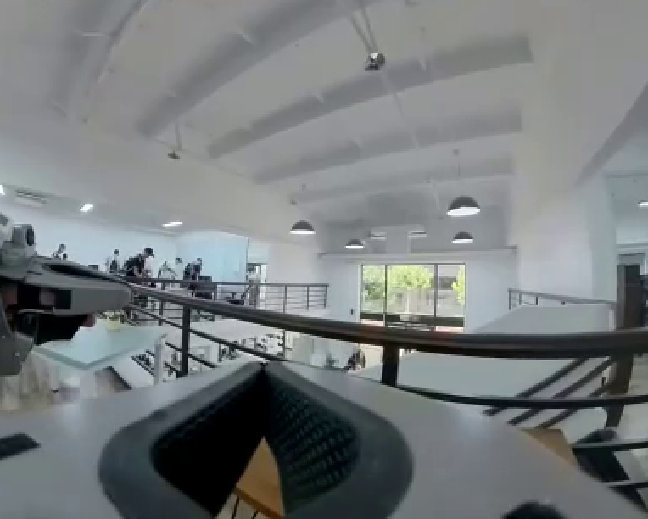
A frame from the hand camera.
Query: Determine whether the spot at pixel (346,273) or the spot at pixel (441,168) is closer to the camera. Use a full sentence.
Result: In the depth comparison of the spot at pixel (346,273) and the spot at pixel (441,168), the closer one is the spot at pixel (441,168).
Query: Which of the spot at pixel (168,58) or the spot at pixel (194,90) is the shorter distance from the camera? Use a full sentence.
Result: Comparing the spot at pixel (168,58) with the spot at pixel (194,90), the nearer to the camera is the spot at pixel (168,58).
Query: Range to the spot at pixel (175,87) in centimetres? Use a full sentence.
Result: The spot at pixel (175,87) is at a depth of 259 cm.
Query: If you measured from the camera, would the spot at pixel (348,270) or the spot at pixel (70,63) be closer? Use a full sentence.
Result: Comparing the spot at pixel (348,270) with the spot at pixel (70,63), the nearer to the camera is the spot at pixel (70,63).
